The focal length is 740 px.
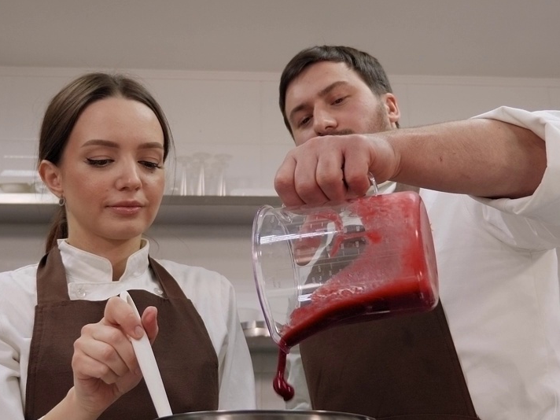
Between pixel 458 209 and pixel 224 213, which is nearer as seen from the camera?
pixel 458 209

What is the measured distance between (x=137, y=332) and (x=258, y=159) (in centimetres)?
223

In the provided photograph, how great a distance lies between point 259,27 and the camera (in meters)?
2.83

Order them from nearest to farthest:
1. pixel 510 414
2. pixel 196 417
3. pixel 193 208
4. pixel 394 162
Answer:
pixel 196 417 → pixel 394 162 → pixel 510 414 → pixel 193 208

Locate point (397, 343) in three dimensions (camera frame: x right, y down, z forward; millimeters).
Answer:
(184, 209, 1158)

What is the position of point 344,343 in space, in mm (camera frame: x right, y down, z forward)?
(106, 220, 1223)

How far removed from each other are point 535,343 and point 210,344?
0.53 meters

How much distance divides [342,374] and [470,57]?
2.17 meters

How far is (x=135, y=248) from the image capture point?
4.42 ft

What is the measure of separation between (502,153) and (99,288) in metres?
0.70

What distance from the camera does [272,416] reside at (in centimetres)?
64

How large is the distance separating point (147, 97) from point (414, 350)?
0.67 metres

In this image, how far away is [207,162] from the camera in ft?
9.19

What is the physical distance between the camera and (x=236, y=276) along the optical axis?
2831 millimetres

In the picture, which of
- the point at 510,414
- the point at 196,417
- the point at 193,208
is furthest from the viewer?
the point at 193,208

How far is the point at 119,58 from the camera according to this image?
10.0 feet

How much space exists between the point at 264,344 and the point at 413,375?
4.50 feet

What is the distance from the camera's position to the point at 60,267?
1263 mm

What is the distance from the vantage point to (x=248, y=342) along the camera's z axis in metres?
2.38

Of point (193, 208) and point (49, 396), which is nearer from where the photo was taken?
point (49, 396)

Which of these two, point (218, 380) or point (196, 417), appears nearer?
point (196, 417)

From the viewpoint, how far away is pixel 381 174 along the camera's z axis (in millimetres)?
823

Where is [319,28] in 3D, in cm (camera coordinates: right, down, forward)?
(15, -69, 284)
